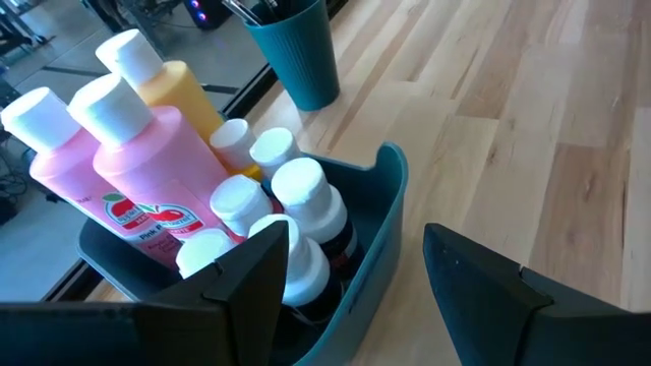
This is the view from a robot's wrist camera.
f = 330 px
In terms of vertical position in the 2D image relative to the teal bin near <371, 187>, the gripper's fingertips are further down.
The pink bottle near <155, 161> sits 10.4 cm from the gripper's fingertips.
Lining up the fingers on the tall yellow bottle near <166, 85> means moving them 10.5 cm to the left and 4.5 cm up.
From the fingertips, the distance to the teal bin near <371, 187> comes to 12.0 cm.
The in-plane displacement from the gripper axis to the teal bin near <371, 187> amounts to 2.0 cm to the right and 2.3 cm down.
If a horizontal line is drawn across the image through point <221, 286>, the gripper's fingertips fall above it.
